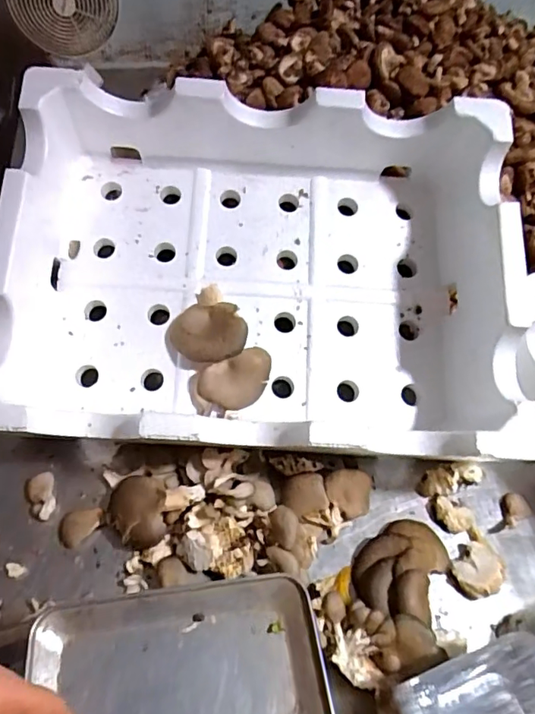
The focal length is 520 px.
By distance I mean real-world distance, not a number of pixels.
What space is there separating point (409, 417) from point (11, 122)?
111.8 cm

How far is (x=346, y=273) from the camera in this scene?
27.87 inches

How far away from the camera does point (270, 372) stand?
2.207ft

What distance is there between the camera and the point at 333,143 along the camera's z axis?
0.663 meters

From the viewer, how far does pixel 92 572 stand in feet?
1.874

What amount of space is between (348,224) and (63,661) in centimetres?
59.4

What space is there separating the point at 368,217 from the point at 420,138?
0.392 feet

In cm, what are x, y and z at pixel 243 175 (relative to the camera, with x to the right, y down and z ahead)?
(-3.4, -25.6, 72.0)

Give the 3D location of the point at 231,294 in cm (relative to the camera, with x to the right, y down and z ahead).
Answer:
(-4.7, -8.3, 68.2)

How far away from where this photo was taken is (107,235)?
689mm

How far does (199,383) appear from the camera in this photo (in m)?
0.635

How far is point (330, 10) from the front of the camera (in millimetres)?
991

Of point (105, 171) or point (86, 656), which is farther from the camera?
point (105, 171)

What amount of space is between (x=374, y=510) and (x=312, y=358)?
197mm

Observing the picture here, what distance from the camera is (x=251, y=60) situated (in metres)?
0.989

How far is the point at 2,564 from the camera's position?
0.568 metres

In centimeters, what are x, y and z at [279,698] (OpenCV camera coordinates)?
(0.9, 27.4, 43.8)

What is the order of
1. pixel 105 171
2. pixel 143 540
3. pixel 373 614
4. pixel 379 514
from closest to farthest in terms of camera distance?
1. pixel 373 614
2. pixel 143 540
3. pixel 379 514
4. pixel 105 171

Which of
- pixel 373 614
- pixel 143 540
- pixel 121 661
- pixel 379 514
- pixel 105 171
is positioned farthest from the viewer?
pixel 105 171

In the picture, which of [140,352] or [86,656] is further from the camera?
[140,352]

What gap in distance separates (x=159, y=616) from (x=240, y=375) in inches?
11.00

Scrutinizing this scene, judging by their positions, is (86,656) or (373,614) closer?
(86,656)

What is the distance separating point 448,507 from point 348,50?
0.717m
